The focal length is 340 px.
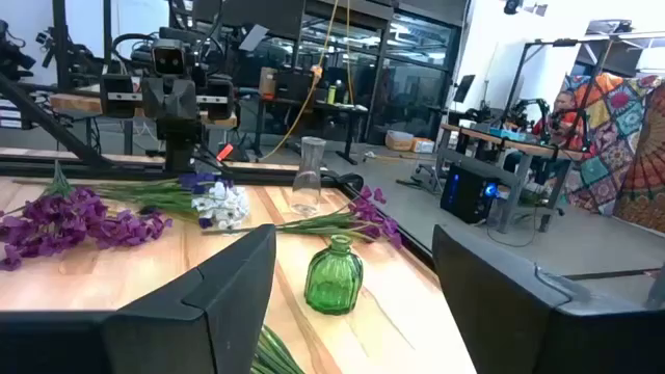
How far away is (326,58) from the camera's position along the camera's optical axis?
16.849 feet

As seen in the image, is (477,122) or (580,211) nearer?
(477,122)

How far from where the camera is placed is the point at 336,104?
497.1 cm

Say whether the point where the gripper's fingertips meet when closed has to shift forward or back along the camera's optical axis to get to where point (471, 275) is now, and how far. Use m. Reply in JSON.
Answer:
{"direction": "back", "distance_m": 0.025}

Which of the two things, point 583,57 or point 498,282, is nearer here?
point 498,282

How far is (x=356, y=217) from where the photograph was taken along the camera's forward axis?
23.53 inches

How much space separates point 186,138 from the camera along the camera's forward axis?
681mm

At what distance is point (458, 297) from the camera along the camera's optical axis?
0.09m

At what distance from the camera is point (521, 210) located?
3.33 meters

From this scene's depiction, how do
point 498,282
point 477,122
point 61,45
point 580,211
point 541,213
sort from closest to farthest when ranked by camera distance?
point 498,282 < point 61,45 < point 541,213 < point 477,122 < point 580,211

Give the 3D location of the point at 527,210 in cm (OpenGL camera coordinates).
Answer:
(196.5, -26.1, -334.1)

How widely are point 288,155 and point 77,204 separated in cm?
422.2

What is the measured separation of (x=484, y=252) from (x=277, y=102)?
191.98 inches

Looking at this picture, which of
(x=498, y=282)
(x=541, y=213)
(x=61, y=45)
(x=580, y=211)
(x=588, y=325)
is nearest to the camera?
(x=588, y=325)

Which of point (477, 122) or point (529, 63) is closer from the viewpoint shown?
point (477, 122)

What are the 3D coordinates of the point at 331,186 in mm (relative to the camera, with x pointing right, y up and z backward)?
(4, -6, -852)

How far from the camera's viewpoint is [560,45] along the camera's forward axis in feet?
14.69

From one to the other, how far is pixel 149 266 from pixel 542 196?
381.3 cm

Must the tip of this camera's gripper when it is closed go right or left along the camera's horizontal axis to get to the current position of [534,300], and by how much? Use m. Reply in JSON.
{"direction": "right", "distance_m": 0.028}

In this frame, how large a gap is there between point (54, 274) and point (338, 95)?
5.15m

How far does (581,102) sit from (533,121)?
0.84 meters

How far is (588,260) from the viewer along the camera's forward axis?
2.86 meters

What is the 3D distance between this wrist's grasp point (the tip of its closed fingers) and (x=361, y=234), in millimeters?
482

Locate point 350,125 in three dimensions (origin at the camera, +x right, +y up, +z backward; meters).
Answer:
(0.309, 0.905, -5.171)

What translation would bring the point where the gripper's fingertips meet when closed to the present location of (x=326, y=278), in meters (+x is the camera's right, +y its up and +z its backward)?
(-0.015, -0.088, -0.270)

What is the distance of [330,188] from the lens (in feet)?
2.76

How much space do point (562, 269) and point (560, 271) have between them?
0.05 metres
